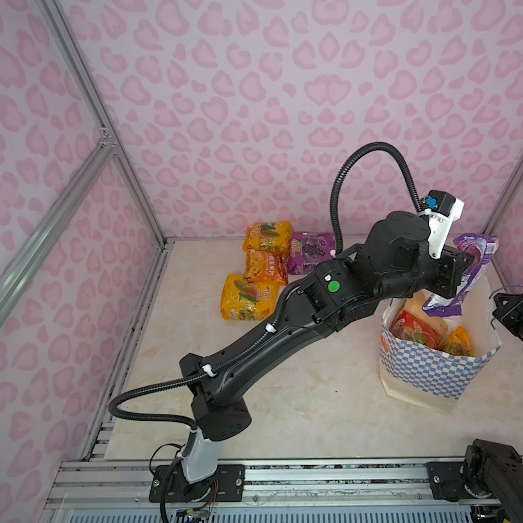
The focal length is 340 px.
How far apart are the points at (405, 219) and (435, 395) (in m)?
0.524
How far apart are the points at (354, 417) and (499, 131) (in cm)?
88.0
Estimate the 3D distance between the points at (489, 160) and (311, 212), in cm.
57.8
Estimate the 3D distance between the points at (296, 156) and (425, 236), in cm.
71.5
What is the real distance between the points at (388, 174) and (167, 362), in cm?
85.5
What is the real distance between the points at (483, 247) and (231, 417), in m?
0.479
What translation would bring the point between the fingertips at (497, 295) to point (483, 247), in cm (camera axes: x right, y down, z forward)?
-7.6, -8.9, -9.5
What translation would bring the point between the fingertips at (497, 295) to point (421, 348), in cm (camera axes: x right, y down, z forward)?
-14.5, 10.6, 1.2
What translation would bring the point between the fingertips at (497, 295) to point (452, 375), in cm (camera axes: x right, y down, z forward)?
-7.4, 16.6, 3.1
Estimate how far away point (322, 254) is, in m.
1.104
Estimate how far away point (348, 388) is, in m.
0.890
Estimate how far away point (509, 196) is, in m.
1.107
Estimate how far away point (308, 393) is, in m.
0.879
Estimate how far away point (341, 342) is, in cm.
96.9
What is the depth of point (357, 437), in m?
0.813
